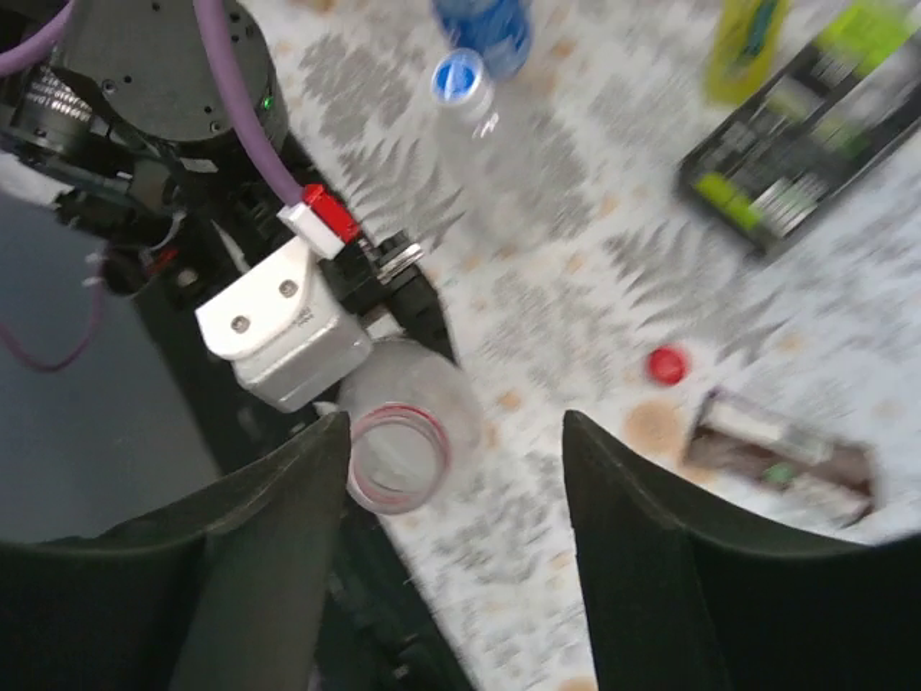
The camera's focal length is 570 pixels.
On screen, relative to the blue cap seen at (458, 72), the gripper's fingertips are lower.
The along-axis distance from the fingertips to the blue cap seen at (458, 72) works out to 9.3 inches.
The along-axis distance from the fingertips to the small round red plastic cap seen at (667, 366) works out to 7.8 inches.
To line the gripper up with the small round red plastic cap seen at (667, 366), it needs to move 6.4 inches right.
